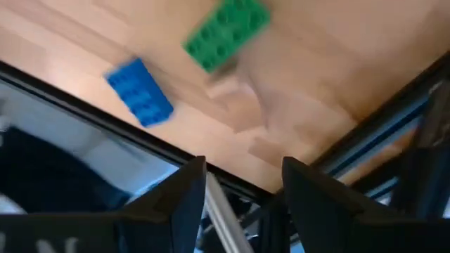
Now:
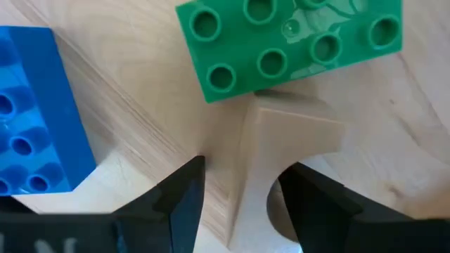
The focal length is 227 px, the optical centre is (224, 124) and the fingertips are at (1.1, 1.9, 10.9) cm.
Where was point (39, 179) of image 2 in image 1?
[155, 117]
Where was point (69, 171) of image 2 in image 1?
[163, 113]
